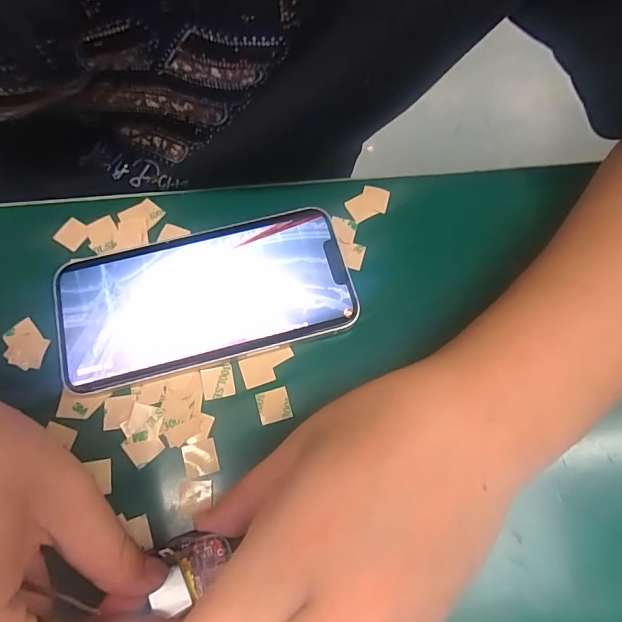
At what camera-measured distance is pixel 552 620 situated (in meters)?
0.391

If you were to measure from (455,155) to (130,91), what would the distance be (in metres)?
1.303

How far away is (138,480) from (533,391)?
0.558ft

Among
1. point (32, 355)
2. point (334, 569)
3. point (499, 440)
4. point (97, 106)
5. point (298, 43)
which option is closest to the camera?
point (334, 569)

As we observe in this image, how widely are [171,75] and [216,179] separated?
0.062 meters

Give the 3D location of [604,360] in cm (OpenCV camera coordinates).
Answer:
(11.1, 1.9, 16.8)

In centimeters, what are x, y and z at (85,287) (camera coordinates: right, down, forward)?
(-11.3, -1.2, 22.3)

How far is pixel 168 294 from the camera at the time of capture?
0.739 ft

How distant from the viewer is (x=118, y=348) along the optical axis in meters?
0.214

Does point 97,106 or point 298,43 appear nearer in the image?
point 298,43

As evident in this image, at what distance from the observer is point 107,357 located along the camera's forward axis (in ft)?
0.695

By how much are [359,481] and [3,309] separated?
0.201 metres

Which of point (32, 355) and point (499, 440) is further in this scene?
point (32, 355)

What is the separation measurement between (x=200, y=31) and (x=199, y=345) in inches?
5.39

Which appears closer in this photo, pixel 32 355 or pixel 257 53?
pixel 257 53

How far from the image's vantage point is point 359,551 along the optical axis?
0.126 meters

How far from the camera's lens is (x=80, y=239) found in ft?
0.791

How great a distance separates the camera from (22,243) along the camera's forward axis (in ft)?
0.784

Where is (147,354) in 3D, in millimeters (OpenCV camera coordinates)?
(-79, 21, 214)

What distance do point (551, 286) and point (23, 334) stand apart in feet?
0.808

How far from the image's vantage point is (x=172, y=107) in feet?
0.766

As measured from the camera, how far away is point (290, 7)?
0.164 meters

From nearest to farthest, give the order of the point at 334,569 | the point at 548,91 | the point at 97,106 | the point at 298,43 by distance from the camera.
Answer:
the point at 334,569, the point at 298,43, the point at 97,106, the point at 548,91
